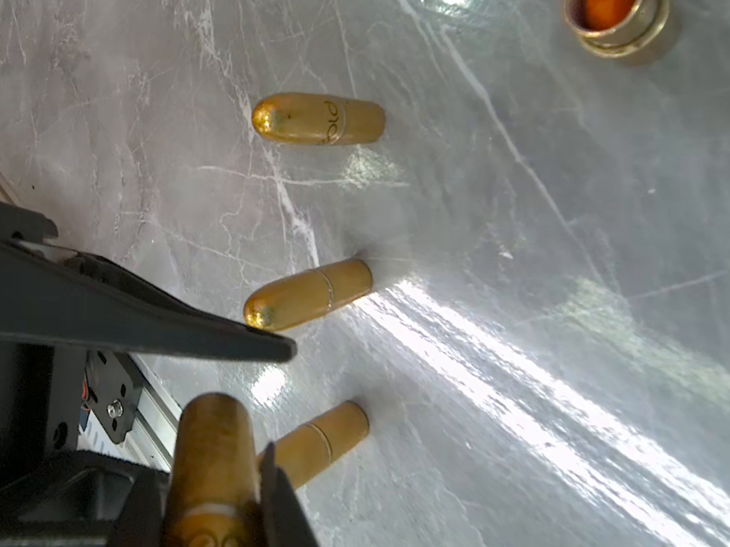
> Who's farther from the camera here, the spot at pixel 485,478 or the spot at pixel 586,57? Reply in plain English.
Looks like the spot at pixel 485,478.
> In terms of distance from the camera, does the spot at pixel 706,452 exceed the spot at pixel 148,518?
yes
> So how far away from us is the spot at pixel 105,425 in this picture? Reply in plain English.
Maybe 38.8 cm.
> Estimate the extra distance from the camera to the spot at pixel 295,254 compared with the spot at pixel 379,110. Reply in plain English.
4.1 cm, approximately.
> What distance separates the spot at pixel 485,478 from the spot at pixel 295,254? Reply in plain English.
The distance is about 12.0 cm.
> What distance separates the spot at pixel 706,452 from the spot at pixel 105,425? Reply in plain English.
It's about 37.0 cm.
